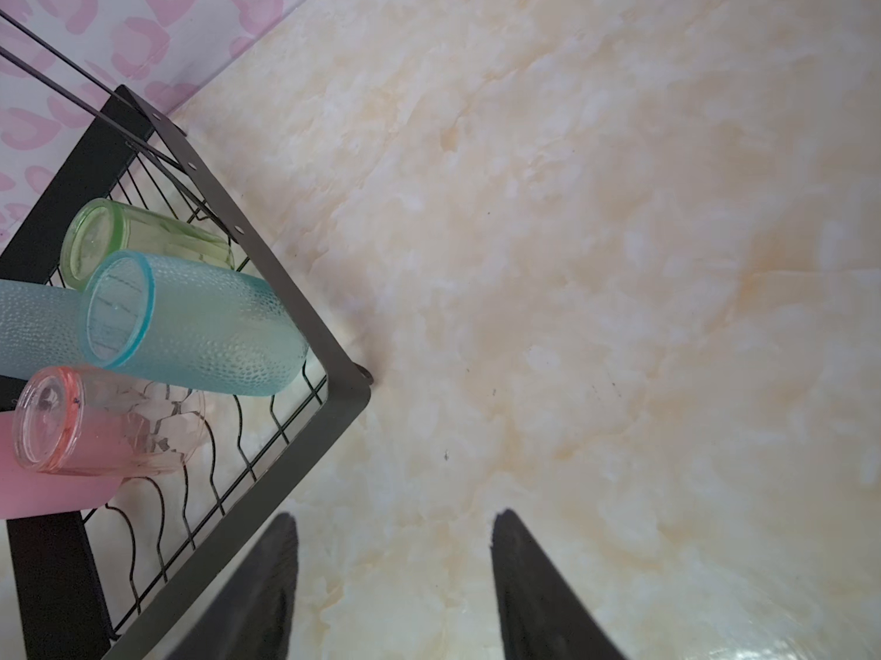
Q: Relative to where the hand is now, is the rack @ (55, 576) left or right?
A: left
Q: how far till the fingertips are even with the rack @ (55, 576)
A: 0.122 m
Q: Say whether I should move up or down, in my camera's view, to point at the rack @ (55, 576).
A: down
